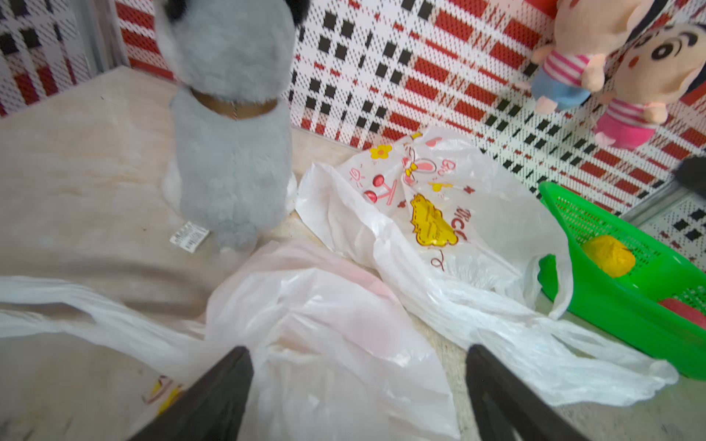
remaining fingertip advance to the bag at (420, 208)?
~10.4 in
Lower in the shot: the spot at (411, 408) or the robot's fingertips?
the spot at (411, 408)
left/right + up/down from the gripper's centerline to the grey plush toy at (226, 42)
left: 3.7 in; up: 4.5 in
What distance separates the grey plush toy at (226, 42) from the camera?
~7.0 in
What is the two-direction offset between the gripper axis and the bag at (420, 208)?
right: 3.7 in; down: 2.5 in
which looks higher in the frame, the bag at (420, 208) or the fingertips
the bag at (420, 208)
